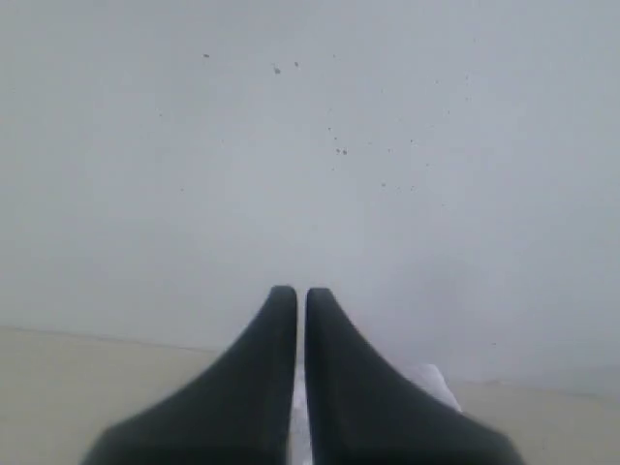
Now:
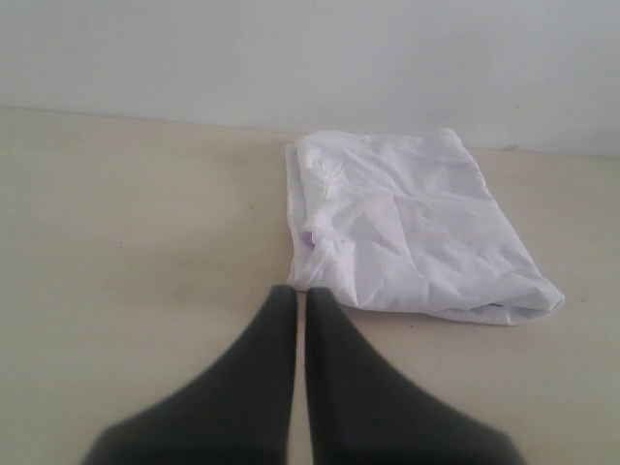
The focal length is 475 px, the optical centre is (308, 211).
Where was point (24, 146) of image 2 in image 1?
[27, 376]
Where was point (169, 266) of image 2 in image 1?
out of view
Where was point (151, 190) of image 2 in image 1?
hidden
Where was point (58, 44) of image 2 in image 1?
[79, 278]
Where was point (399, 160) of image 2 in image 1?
hidden
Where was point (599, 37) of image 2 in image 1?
[557, 287]
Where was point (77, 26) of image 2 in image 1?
[99, 264]
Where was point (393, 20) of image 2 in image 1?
[375, 267]
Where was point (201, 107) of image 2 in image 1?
[199, 334]
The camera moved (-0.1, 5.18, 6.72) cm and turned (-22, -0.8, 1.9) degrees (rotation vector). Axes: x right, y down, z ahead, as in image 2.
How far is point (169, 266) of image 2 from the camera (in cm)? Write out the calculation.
Same point in image 1: out of view, so can't triangulate
Depth by eye ≈ 41.3 cm
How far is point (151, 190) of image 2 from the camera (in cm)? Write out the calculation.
Same point in image 1: hidden, so can't triangulate
Depth by eye ≈ 51.7 cm
